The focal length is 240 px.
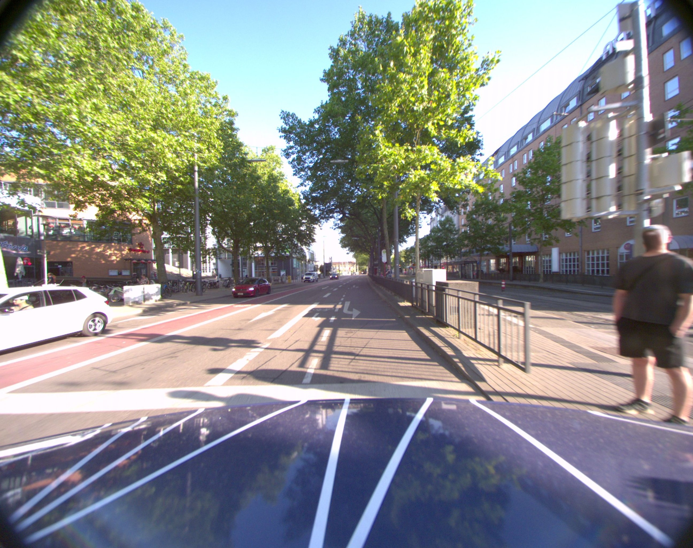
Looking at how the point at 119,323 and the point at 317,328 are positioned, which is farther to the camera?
the point at 119,323

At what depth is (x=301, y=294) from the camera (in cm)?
1982

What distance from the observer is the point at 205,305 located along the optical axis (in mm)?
14481

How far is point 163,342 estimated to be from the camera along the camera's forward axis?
646 cm

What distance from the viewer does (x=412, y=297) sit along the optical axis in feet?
29.5

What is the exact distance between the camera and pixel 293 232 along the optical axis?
1333 inches

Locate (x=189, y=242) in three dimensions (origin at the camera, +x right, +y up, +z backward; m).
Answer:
(-13.56, 2.89, -20.86)

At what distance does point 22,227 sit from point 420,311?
51.3 metres

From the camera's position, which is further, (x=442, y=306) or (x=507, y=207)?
(x=507, y=207)

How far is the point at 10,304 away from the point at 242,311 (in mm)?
6863

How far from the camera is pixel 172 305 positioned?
13.6 m

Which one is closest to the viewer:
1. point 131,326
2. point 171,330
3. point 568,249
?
point 171,330

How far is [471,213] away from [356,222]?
15.6 m

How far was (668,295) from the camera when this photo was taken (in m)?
2.05

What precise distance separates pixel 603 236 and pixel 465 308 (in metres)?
37.4

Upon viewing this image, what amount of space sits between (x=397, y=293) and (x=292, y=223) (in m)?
24.7

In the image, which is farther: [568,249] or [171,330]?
[568,249]

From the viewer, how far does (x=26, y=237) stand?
30.7 metres

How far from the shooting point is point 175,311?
1234 cm

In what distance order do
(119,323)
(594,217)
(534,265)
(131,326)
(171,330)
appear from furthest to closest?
(534,265)
(119,323)
(131,326)
(171,330)
(594,217)

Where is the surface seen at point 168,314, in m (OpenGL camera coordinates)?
(-8.26, -1.75, -11.23)

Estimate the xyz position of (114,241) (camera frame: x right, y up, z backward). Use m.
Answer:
(-35.12, 5.29, -36.68)

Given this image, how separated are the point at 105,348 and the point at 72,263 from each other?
45.4 metres
